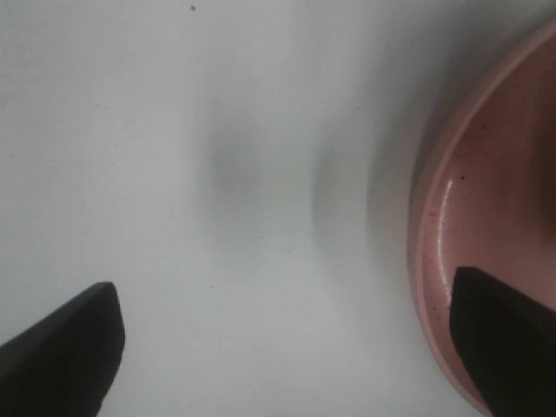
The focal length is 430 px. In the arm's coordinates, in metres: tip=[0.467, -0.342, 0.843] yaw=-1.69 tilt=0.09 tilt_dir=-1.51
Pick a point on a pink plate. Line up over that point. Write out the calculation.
Pink plate: at (486, 191)
Spot straight below the gripper: (267, 211)
Offset right in the picture ≈ 0.099 m
Offset up in the picture ≈ 0.011 m
Picture right, in the arm's axes = (cos(yaw), sin(yaw)) = (cos(-1.69), sin(-1.69)) = (-0.119, -0.993)
Picture up, in the arm's axes = (-sin(yaw), cos(yaw)) = (0.993, -0.119)
Move = offset right × picture right + offset up × picture up = 0.099 × (-0.119, -0.993) + 0.011 × (0.993, -0.119) = (-0.001, -0.100) m
Target = tip + move = (0.467, -0.342) + (-0.001, -0.100) = (0.466, -0.442) m
Length of the move = √((-0.001)² + (-0.100)²) = 0.100 m
Lined up before the move (within 0.02 m)? 0.100 ≥ 0.02, so no
